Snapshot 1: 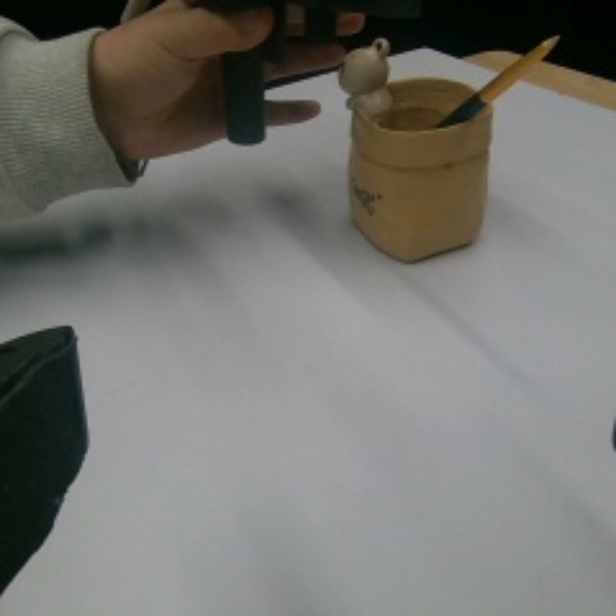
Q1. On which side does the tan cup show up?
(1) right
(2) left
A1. 1

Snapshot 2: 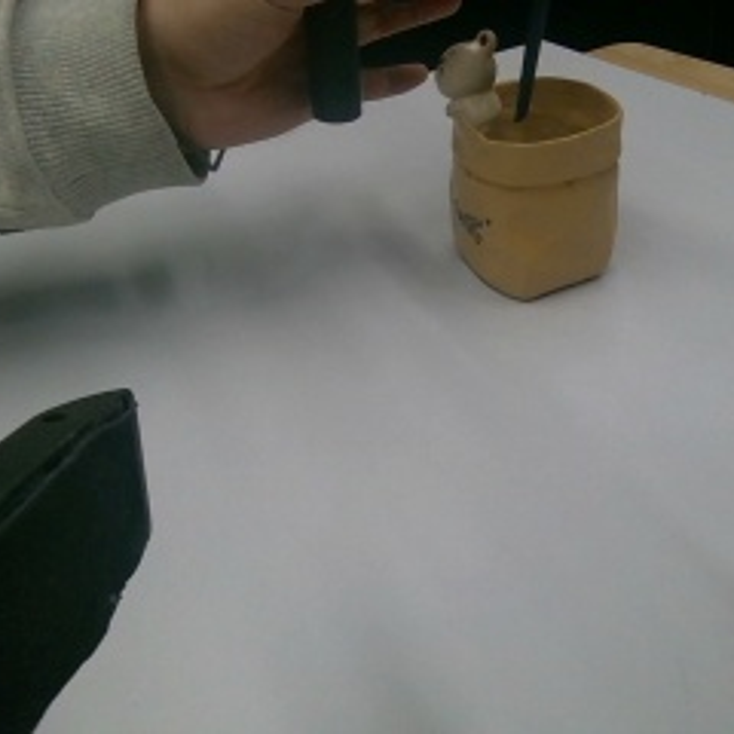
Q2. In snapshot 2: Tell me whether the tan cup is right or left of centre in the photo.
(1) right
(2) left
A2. 1

